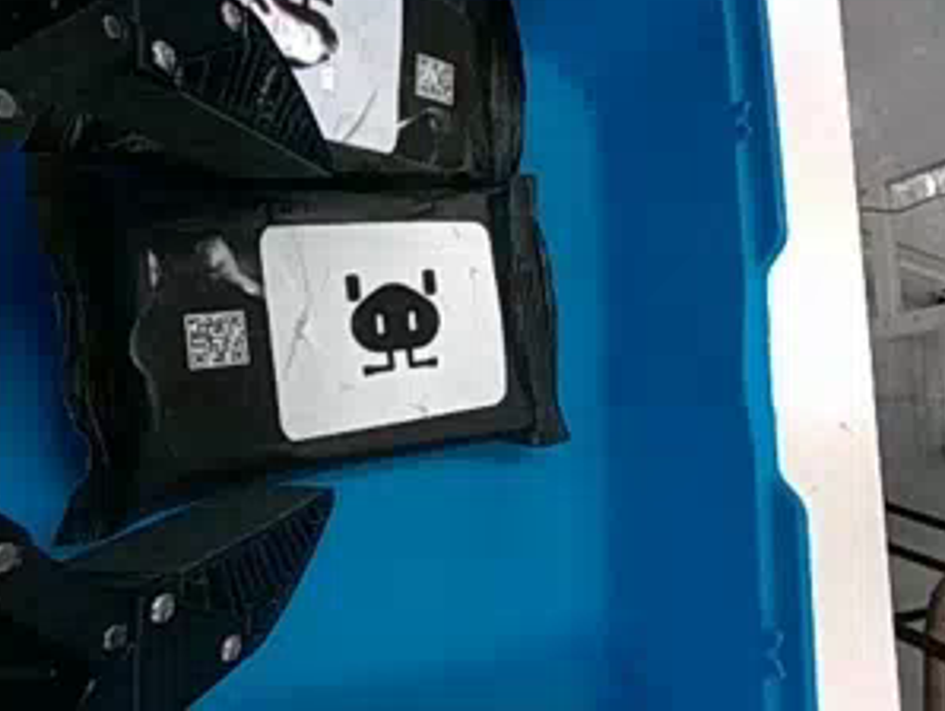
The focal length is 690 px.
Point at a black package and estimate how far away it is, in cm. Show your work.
Location: (309, 322)
Opposite edges: (67, 353), (554, 326)
Span in pixels = √((554 − 67)² + (353 − 326)²) = 488 px
Real span ≈ 13.4 cm
Distance from the camera = focal length × real span / span in pixels = 690 × 13.4 / 488 = 18.9 cm
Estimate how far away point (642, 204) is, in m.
0.274
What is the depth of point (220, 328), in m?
0.167
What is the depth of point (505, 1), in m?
0.243
